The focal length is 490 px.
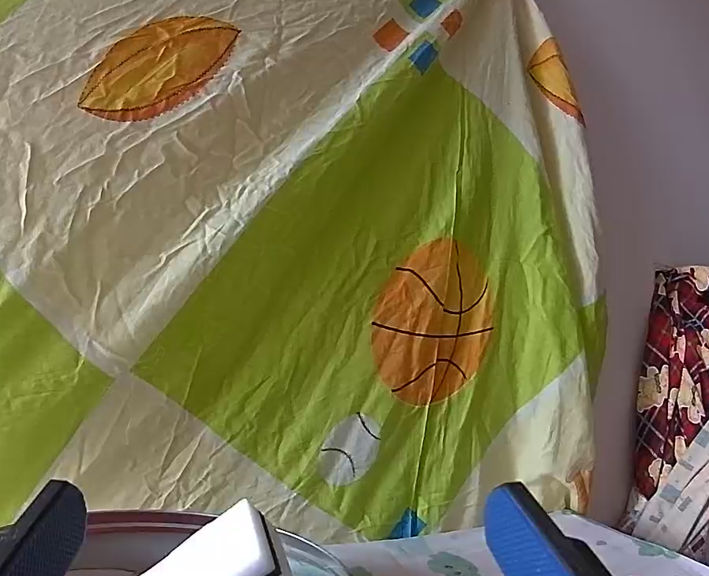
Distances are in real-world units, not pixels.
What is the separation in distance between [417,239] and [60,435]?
1.288ft

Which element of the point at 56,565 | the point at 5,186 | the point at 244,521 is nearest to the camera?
the point at 56,565

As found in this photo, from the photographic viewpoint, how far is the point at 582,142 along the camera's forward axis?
1.750ft

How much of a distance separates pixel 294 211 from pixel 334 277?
0.074m

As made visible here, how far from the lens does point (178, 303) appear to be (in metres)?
0.394

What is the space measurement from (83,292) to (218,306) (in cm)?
12.1

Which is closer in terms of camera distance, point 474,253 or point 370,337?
point 370,337

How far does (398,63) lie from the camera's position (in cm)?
48.7

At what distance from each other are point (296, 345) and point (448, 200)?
21.9 centimetres

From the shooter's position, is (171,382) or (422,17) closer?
(171,382)

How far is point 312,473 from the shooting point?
1.433ft

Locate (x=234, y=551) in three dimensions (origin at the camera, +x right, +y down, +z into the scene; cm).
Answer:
(-5.3, 12.1, 19.5)

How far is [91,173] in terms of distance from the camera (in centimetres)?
37.6

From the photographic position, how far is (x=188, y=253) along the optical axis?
40.0cm

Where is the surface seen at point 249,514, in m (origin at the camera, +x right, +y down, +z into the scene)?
(-0.050, 0.112, 0.216)

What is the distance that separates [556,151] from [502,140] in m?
0.077

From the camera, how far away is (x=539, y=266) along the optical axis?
50.5cm

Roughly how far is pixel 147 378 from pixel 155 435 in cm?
5.6

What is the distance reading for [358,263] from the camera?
472mm

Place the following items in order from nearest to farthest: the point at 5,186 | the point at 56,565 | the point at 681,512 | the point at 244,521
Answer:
the point at 56,565 < the point at 244,521 < the point at 5,186 < the point at 681,512

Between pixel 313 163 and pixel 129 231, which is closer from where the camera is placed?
pixel 129 231

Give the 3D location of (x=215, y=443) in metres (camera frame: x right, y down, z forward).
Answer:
(-0.127, 0.143, 0.419)

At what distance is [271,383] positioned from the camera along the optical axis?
439 mm
